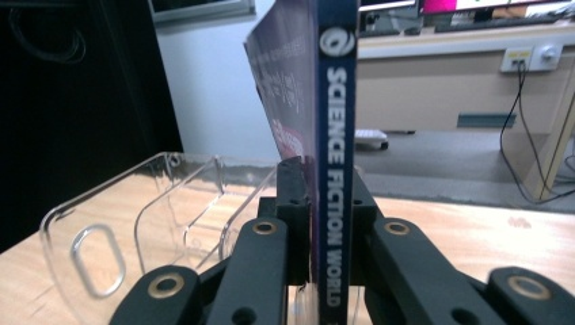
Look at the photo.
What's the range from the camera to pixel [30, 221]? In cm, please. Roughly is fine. 131 centimetres
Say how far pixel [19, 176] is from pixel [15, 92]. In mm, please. 350 millimetres
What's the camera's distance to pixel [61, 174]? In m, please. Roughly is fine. 1.39 metres
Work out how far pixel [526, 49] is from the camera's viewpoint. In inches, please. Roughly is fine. 44 inches
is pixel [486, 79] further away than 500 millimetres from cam Yes
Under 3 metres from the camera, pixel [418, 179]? Yes
